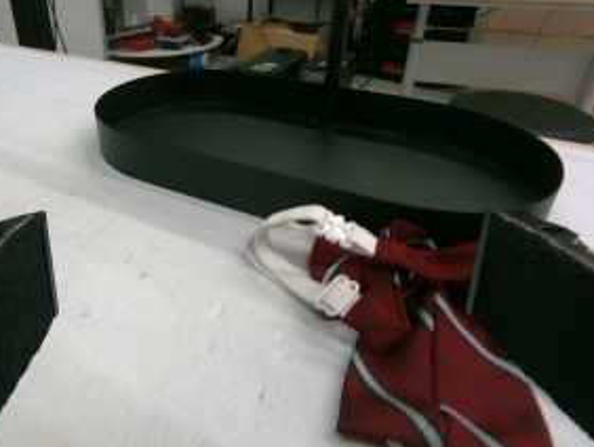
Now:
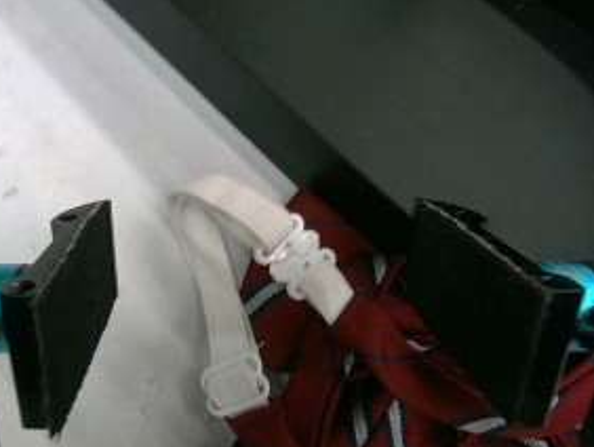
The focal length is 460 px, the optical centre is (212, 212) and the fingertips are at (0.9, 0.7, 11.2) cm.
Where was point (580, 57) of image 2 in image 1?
[436, 150]
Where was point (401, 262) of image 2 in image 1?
[395, 226]
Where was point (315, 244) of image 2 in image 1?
[343, 220]
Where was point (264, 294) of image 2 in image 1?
[329, 272]
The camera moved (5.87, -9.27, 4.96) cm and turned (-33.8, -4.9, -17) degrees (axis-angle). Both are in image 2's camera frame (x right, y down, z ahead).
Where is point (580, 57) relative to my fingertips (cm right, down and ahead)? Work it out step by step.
Same point in image 1: (436, 150)
Lens distortion: small
With the camera's turn undone = (436, 150) rotated by (33.8, 4.9, 17) degrees = (615, -90)
Disparity in y = -90 - 57 = -147 px
Pixels from centre = -90 - 212 = -302 px
Depth = (focal length * move down - pixels from centre * move ahead) / disparity = (460 * (-9.27) - (-302) * 4.96) / (-147) = (-4264.2 - (-1497.92)) / (-147) = -2766.28 / (-147) = 18.8 cm
Right of the camera ≈ 15.2 cm
Down from the camera ≈ -6.4 cm
Offset = (right, down, depth) - fingertips = (15.2, -6.4, 18.8) - (0.9, 0.7, 11.2) = (14.3, -7.1, 7.6) cm
Between the fingers? no
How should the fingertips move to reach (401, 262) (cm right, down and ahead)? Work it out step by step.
Same point in image 1: (395, 226)
Lens distortion: small
With the camera's turn undone = (395, 226) rotated by (33.8, 4.9, 17) degrees = (503, -1)
Disparity in y = -1 - 262 = -263 px
Pixels from centre = -1 - 212 = -213 px
Depth = (focal length * move down - pixels from centre * move ahead) / disparity = (460 * (-9.27) - (-213) * 4.96) / (-263) = (-4264.2 - (-1056.48)) / (-263) = -3207.72 / (-263) = 12.2 cm
Right of the camera = (x - centre x) * depth / focal length = (401 - 212) * 12.2 / 460 = 5.0 cm
Down from the camera = (y - centre y) * depth / focal length = (262 - 212) * 12.2 / 460 = 1.3 cm
Offset = (right, down, depth) - fingertips = (5.0, 1.3, 12.2) - (0.9, 0.7, 11.2) = (4.1, 0.6, 1.0) cm
Between the fingers? maybe
